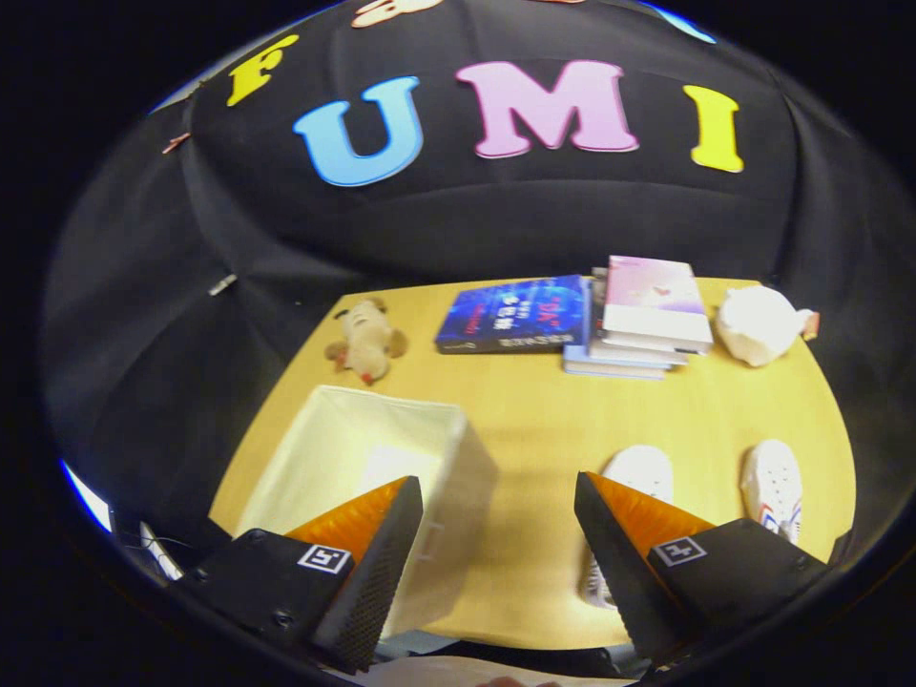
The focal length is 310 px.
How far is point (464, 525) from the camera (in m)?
0.276
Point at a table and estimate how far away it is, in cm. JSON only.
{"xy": [538, 420], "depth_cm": 44.2}
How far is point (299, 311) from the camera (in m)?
0.961
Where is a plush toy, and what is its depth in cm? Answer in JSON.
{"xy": [366, 343], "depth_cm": 57.7}
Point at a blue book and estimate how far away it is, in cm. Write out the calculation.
Pixel: (510, 315)
Edges: (439, 327), (591, 311)
Size in the image = sqrt((591 - 439)**2 + (327 - 311)**2) = 153 px
Physical size ~ 27.7 cm
Distance from the camera = focal length * physical size / size in the image = 310 * 27.7 / 153 = 56.1 cm
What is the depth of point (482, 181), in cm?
60.3
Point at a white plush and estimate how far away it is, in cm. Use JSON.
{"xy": [759, 324], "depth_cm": 36.8}
